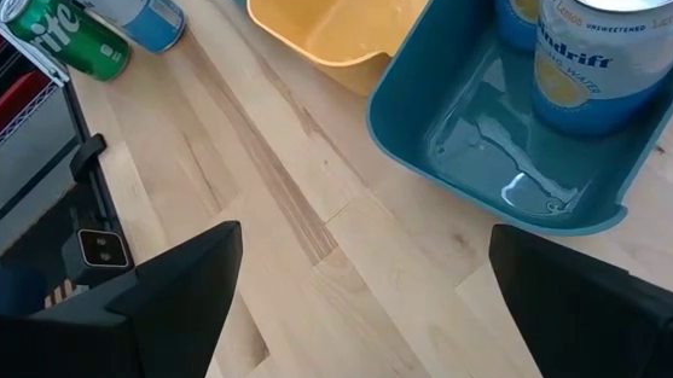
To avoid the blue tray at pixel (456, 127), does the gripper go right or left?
left
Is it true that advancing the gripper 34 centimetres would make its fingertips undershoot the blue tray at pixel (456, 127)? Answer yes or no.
No
